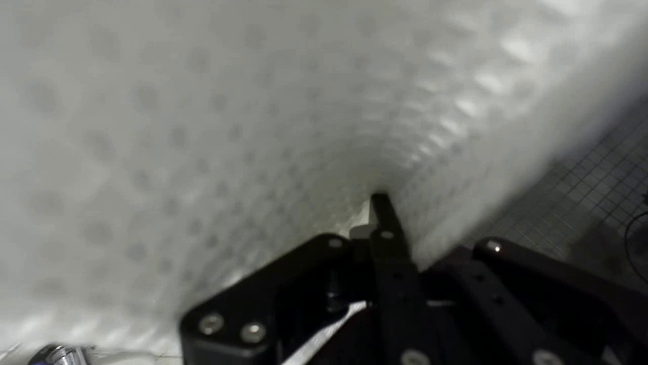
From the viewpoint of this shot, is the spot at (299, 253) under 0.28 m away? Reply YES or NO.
YES
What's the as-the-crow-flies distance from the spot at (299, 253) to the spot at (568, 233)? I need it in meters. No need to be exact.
1.8 m
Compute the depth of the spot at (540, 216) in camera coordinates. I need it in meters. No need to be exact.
1.6 m
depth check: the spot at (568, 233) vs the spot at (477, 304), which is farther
the spot at (568, 233)
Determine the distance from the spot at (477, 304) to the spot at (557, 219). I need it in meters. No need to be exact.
1.8 m
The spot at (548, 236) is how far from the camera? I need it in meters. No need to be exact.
1.6 m
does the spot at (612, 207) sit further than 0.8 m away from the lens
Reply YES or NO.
YES
